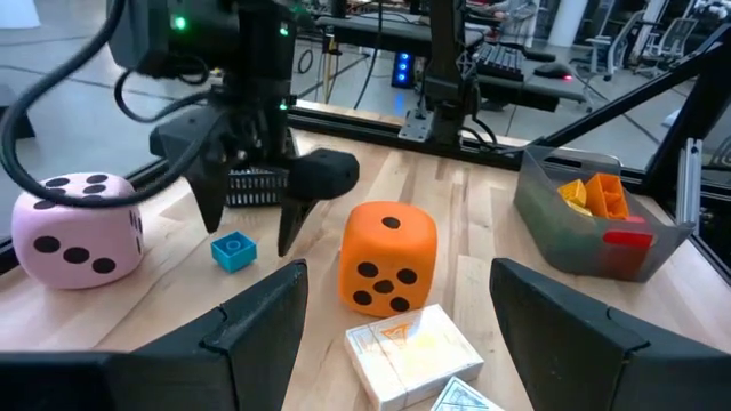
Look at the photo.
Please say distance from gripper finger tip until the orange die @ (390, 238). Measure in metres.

approx 0.196 metres

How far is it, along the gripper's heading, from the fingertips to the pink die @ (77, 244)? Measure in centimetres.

17.6 centimetres ahead.

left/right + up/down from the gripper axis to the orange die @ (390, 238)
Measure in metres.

Aligning the claw with the orange die @ (390, 238) in the end effector's frame takes 0.007 metres to the right and 0.072 metres down.

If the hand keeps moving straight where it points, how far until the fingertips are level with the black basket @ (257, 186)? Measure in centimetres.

33.3 centimetres forward.

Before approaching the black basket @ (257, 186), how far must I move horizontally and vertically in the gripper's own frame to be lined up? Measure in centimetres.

Move 14.6 centimetres to the left and 7.2 centimetres down.

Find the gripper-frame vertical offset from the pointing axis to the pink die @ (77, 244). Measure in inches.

The up/down move of the end effector in its own frame that lines it up with the pink die @ (77, 244) is 3.0 inches down.

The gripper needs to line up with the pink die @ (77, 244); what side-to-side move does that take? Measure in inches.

From here, 9.9 inches to the left.

